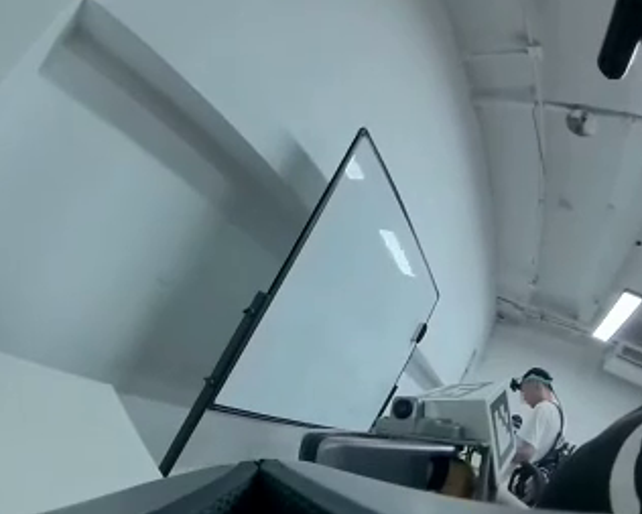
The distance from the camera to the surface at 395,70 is 130.6 centimetres.
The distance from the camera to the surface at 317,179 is 102.3 centimetres.
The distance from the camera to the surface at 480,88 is 203.2 centimetres.
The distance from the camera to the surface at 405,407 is 23.7 centimetres.
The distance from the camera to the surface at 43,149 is 53.1 centimetres.
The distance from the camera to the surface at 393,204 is 112.7 centimetres.
